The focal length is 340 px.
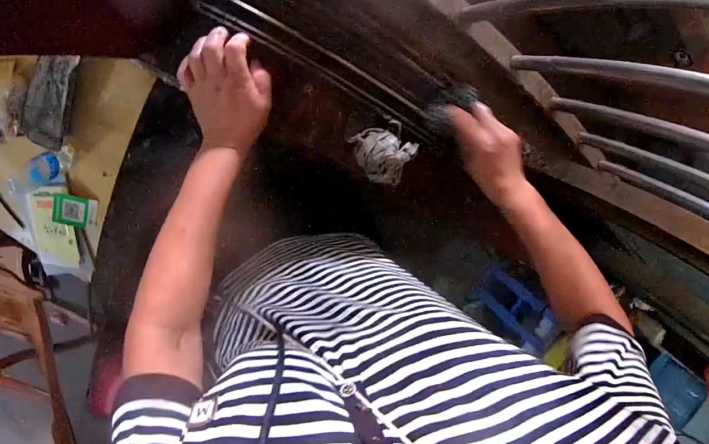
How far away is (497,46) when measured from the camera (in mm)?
406

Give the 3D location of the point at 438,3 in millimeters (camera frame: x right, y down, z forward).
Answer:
(108, -274, 361)

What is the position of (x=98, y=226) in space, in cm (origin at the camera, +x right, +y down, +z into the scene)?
(-60.2, 2.4, 64.4)

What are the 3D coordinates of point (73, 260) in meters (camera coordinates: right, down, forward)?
(-0.695, 0.116, 0.640)

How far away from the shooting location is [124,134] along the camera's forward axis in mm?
591

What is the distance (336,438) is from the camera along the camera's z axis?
0.552 ft

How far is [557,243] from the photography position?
1.147 feet

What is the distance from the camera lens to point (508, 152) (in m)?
0.379

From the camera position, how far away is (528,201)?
0.374 meters

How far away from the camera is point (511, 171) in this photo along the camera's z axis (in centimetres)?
38.0

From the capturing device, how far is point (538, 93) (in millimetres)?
449

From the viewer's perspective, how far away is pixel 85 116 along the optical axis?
0.571m
